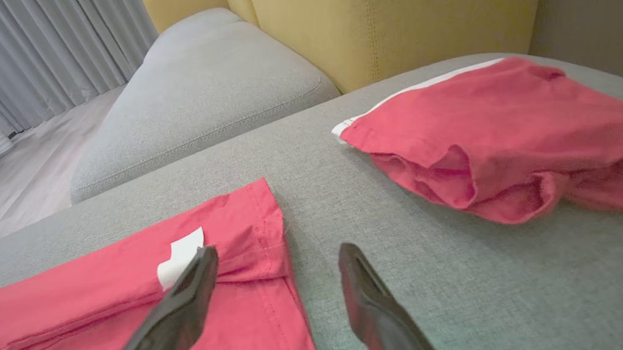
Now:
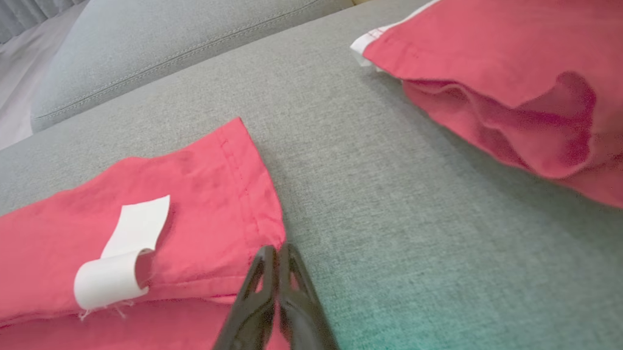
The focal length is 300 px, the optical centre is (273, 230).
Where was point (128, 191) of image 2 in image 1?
[174, 236]
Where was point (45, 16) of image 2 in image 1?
[73, 104]
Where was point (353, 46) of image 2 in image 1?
[333, 131]
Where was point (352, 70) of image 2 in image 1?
[335, 146]
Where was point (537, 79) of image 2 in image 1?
[439, 150]
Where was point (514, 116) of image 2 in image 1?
[432, 172]
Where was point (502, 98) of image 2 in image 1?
[421, 162]
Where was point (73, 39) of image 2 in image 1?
[109, 126]
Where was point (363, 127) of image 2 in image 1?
[343, 185]
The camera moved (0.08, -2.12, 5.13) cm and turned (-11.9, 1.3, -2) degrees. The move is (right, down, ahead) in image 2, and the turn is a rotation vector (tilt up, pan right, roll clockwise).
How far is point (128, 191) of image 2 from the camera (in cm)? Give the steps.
Match in image 1: (174, 236)
Lens distortion: small
Without the rotation = (174, 236) rotated by (11.9, -1.3, 2) degrees = (165, 169)
Shift in x = 165 − 128 = 37 px
Pixels from centre = 165 − 273 = -108 px
Depth = (focal length × move right − pixels from centre × move ahead) / shift = (300 × 0.08 − (-108) × 5.13) / 37 = (24 − (-554.04)) / 37 = 578.04 / 37 = 15.6 cm
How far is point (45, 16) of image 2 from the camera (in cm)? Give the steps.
Match in image 1: (73, 104)
Lens distortion: too large to triangulate
Depth by eye ≈ 272.5 cm
